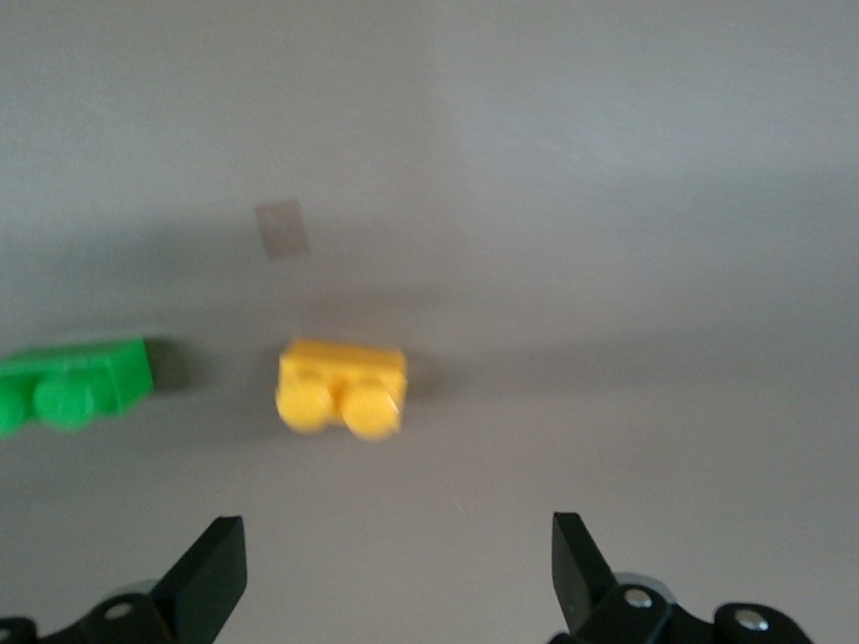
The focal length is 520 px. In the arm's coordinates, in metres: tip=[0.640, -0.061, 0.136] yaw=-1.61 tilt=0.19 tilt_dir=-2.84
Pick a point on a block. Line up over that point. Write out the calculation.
Block: at (350, 385)
Where the gripper would land: (399, 393)
Gap right in the image ≈ -0.025 m
Gap up in the image ≈ 0.004 m
Image right, in the arm's axes = (cos(yaw), sin(yaw)) = (cos(-1.61), sin(-1.61)) = (-0.039, -0.999)
Image up, in the arm's axes = (-sin(yaw), cos(yaw)) = (0.999, -0.039)
Move = gap right · image right + gap up · image up = -0.025 · (-0.039, -0.999) + 0.004 · (0.999, -0.039) = (0.005, 0.025) m
Goal = tip + move = (0.640, -0.061) + (0.005, 0.025) = (0.645, -0.036) m
Length of the move = √(0.005² + 0.025²) = 0.025 m
Lined up before the move (within 0.02 m)? 0.025 ≥ 0.02, so no
